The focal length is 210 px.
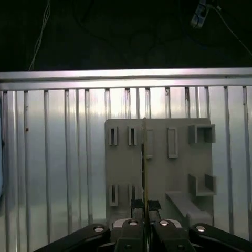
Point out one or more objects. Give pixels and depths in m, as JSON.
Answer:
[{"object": "grey fixture plate", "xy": [176, 174], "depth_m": 0.397}]

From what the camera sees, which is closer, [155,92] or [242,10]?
[155,92]

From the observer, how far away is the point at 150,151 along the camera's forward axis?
39.2 cm

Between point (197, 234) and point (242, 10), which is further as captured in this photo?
point (242, 10)

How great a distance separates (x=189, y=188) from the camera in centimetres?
39.4

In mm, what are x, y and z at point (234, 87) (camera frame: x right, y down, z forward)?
(221, -77, 415)

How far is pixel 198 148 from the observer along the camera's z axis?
40.1 cm

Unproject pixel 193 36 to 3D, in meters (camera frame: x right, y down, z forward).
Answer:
(0.407, -0.539, 1.245)

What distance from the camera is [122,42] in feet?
4.046

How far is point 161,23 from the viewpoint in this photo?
1.242 metres

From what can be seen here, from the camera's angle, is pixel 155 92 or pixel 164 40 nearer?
pixel 155 92

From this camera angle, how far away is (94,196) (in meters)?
0.401

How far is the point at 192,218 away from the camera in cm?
26.0

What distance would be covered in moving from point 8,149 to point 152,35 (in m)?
1.089

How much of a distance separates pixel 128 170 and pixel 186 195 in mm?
121

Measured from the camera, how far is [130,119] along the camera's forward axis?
401 mm

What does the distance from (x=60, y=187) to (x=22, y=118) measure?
151mm

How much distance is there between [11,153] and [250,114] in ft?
1.572
